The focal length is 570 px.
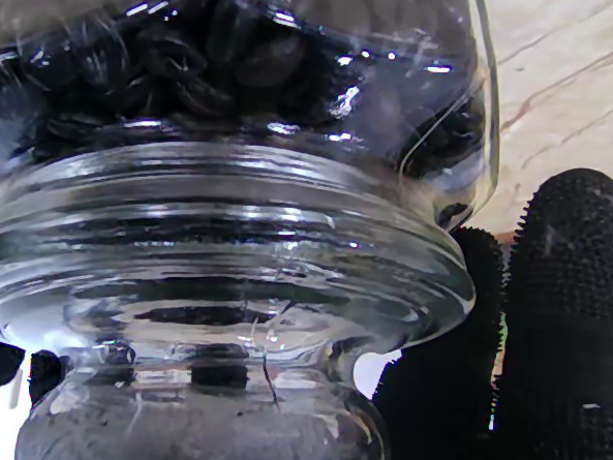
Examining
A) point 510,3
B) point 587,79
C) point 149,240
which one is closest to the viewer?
point 149,240

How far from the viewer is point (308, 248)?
0.069 metres

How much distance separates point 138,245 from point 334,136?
0.030 metres

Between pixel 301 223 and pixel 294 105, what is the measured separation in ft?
0.053

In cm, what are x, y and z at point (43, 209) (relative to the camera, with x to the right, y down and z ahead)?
(-3.3, -0.3, 6.7)

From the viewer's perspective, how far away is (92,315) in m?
0.071

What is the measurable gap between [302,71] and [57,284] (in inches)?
1.62

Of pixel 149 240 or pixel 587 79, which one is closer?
pixel 149 240

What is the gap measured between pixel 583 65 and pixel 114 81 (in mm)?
262

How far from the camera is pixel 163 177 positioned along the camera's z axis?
0.067 metres

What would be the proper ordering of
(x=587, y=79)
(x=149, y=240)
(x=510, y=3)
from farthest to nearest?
(x=587, y=79) → (x=510, y=3) → (x=149, y=240)

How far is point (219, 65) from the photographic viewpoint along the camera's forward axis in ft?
0.228

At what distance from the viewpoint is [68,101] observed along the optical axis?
0.070 metres

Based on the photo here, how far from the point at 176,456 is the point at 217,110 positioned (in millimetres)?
44

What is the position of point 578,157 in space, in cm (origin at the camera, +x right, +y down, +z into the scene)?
(16.1, -4.3, 35.9)

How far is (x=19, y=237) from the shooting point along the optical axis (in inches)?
2.66

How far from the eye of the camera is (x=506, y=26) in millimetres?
249

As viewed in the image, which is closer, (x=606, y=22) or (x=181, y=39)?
(x=181, y=39)

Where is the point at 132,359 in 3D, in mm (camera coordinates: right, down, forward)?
(-23, 17, 74)

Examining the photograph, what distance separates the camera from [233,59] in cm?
6.9

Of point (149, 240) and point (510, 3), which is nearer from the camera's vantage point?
point (149, 240)

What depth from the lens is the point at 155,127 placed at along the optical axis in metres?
0.072
